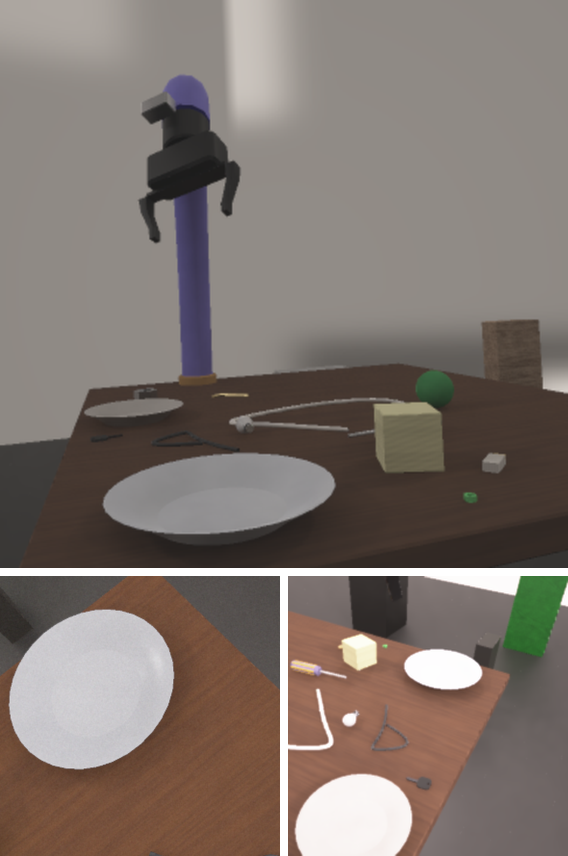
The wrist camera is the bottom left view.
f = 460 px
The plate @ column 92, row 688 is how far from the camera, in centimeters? The z-distance from the camera to the plate @ column 92, row 688 is 53.0 centimeters.
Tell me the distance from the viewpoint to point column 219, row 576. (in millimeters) The z-distance from the camera to point column 219, row 576 is 1668 millimeters.
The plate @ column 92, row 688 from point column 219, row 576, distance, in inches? The 3D distance between the plate @ column 92, row 688 and point column 219, row 576 comes to 50.4 inches.
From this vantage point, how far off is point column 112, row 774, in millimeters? The distance between the lens and point column 112, row 774 is 489 millimeters.
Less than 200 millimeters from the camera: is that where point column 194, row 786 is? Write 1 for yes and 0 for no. 0
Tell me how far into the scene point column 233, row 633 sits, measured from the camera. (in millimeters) From the lens, point column 233, row 633 is about 1567 millimeters away.
